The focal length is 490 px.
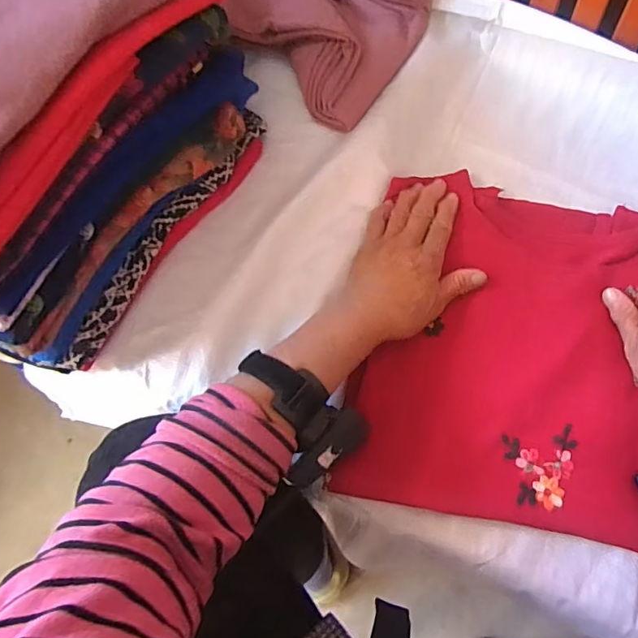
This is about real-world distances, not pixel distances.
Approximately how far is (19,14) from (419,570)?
29.80 inches

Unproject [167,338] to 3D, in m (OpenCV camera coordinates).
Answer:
(-0.126, 0.018, 0.465)

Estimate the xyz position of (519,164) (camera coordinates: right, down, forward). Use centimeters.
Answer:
(20.4, -15.5, 46.6)

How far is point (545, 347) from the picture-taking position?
0.391 metres

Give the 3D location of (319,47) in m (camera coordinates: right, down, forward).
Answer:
(0.007, -0.269, 0.502)

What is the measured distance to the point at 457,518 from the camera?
376mm

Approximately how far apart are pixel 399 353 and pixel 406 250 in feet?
0.295

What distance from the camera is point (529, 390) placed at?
1.257 ft

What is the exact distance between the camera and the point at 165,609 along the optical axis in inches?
10.53

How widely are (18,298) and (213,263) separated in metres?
0.148

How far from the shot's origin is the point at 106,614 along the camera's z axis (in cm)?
24.2

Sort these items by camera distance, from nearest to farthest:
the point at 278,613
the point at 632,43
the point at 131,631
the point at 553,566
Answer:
1. the point at 131,631
2. the point at 553,566
3. the point at 632,43
4. the point at 278,613

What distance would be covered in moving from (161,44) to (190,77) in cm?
3.7

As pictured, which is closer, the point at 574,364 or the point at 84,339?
the point at 574,364

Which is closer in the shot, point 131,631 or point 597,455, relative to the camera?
point 131,631

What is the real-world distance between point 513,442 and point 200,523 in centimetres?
23.6

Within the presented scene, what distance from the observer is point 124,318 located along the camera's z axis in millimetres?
473

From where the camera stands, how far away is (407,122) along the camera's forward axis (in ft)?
1.615

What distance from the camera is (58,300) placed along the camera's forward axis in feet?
1.355

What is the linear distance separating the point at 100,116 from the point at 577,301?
0.394 metres

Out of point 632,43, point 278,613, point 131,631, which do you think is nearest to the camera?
point 131,631

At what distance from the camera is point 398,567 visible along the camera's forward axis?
726 mm

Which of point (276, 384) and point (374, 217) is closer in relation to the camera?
point (276, 384)
